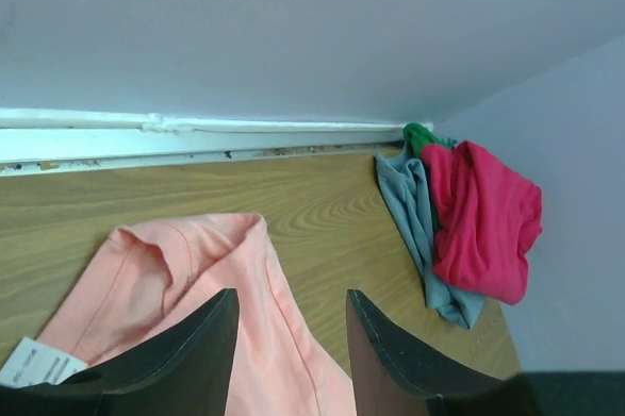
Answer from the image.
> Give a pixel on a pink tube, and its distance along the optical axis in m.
Not in the image
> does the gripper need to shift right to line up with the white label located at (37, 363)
No
